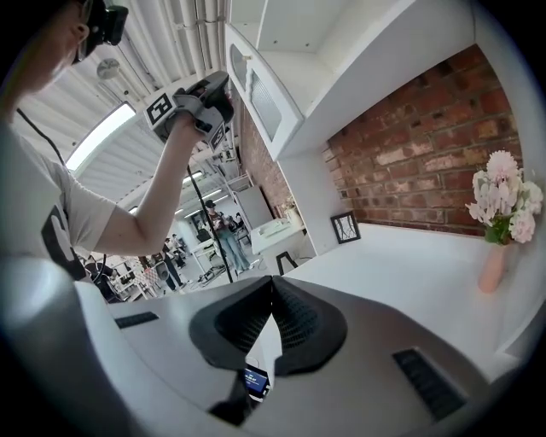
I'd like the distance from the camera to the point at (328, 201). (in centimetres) Looks like 61.5 centimetres.
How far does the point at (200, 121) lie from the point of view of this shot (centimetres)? 18.9 centimetres from the camera.
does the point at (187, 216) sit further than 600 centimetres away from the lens No.
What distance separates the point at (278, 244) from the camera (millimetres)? It's 1178 millimetres away.
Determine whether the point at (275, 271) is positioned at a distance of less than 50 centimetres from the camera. No.
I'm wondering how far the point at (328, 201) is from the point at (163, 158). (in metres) ~0.642 metres
